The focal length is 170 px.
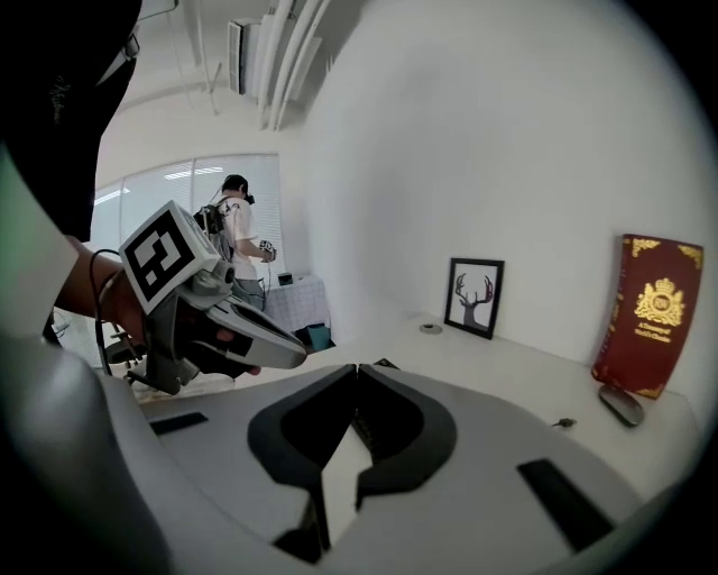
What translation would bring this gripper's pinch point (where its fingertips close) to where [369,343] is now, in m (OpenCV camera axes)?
(0.034, 0.105, 0.324)

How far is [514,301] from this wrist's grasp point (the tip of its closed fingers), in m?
0.444

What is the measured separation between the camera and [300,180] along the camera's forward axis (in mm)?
2011

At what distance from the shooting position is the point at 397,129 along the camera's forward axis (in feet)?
1.738

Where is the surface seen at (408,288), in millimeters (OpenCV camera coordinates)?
(196, 21, 657)

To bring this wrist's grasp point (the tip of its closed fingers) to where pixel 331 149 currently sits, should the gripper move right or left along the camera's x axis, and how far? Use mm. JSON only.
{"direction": "left", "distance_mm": 203}

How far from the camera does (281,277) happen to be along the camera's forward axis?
173.1cm

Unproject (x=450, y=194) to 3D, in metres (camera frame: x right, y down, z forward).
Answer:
(0.267, -0.259, 0.432)

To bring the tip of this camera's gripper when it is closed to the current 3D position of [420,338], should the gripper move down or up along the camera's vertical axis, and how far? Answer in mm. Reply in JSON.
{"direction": "down", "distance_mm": 97}

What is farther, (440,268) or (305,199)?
(305,199)

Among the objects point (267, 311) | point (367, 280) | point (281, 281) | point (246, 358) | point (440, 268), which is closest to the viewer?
point (246, 358)

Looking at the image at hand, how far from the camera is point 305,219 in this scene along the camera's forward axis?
1.956 m

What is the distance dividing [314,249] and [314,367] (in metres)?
1.588

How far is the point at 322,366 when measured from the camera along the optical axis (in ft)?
1.122

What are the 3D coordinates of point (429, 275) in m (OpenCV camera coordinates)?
(0.239, -0.025, 0.560)

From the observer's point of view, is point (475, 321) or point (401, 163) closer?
point (475, 321)

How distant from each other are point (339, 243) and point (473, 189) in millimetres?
929

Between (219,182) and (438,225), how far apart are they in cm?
250.7

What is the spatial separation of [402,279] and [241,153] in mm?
2559

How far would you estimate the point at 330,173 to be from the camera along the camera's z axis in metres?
1.158

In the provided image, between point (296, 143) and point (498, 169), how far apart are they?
2.616 metres

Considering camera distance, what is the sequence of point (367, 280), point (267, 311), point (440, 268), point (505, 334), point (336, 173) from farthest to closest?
point (267, 311) → point (336, 173) → point (367, 280) → point (440, 268) → point (505, 334)

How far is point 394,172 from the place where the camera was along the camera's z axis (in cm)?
60.7

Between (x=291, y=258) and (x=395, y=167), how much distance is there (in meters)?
1.835

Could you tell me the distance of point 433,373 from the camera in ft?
0.964

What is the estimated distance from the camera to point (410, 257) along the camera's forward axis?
627 mm

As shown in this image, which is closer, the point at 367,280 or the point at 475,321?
the point at 475,321
